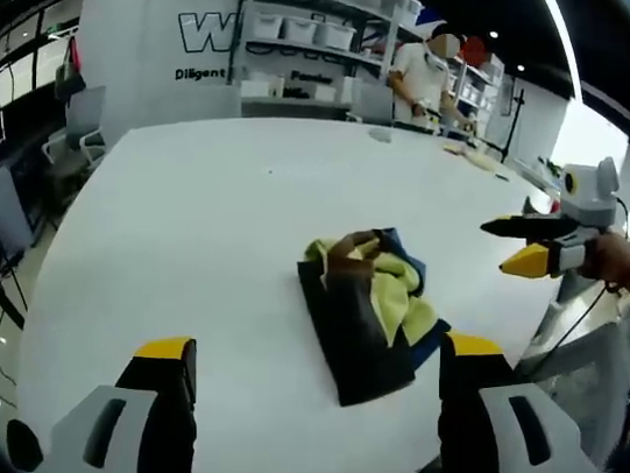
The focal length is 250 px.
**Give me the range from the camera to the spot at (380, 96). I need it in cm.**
212.8 cm

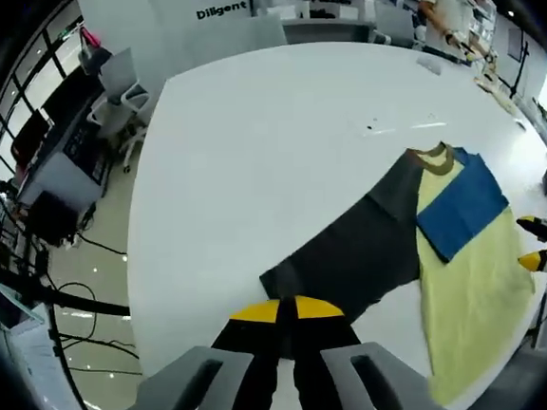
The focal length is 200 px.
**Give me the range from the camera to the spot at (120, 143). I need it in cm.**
151.5 cm

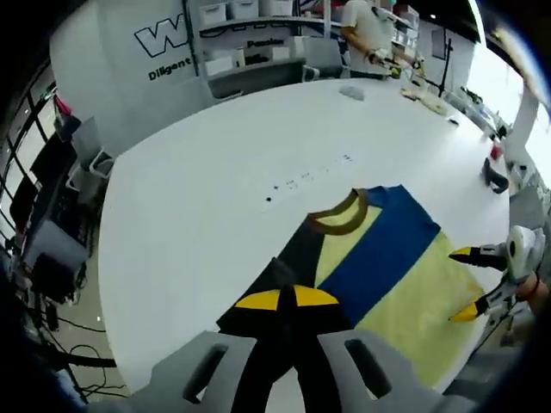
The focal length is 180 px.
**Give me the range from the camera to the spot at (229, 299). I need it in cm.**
25.4 cm

